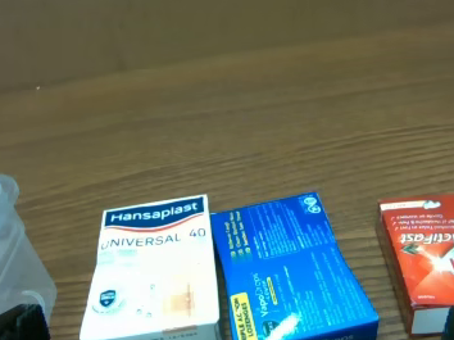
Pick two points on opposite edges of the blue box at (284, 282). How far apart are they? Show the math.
Physical size ≈ 7.5 cm
Edge pixels: (228, 295), (350, 268)
Apparent size = √((350 - 228)² + (295 - 268)²) = 125 px
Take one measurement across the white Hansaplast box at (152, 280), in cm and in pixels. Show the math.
Physical size ≈ 7.7 cm
Edge pixels: (91, 288), (214, 274)
Apparent size = √((214 - 91)² + (288 - 274)²) = 124 px
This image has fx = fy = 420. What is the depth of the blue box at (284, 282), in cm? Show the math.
Distance from the camera = focal length · physical size / apparent size = 420 · 7.5 / 125 = 25.2 cm
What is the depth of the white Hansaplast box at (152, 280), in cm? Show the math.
Distance from the camera = focal length · physical size / apparent size = 420 · 7.7 / 124 = 26.1 cm
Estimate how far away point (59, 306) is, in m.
0.296
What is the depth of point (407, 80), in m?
0.478
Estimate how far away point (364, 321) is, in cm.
22.3
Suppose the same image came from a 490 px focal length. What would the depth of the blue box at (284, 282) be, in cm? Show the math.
Distance from the camera = focal length · physical size / apparent size = 490 · 7.5 / 125 = 29.4 cm
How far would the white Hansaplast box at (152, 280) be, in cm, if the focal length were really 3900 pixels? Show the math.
Distance from the camera = focal length · physical size / apparent size = 3900 · 7.7 / 124 = 242.2 cm
